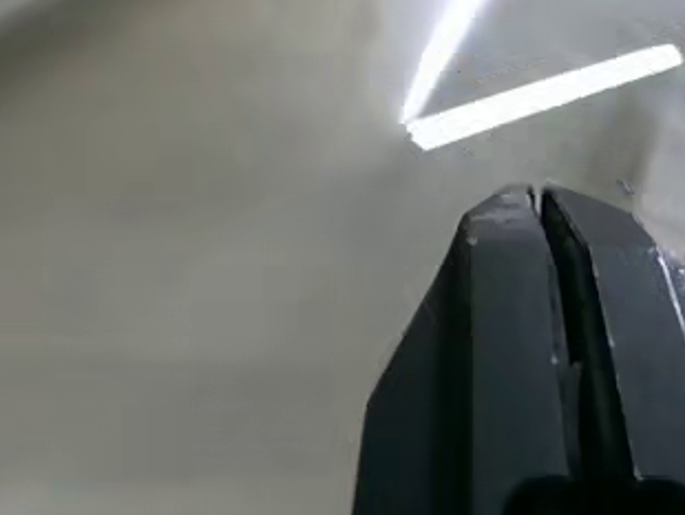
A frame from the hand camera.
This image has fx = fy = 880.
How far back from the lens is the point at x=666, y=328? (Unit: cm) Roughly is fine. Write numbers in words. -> seven centimetres
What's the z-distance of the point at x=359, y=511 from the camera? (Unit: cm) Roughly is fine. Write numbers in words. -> six centimetres
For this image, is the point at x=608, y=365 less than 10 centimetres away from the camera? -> yes
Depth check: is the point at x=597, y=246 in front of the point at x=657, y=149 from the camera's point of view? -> yes
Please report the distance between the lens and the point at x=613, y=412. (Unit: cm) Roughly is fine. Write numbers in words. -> six centimetres
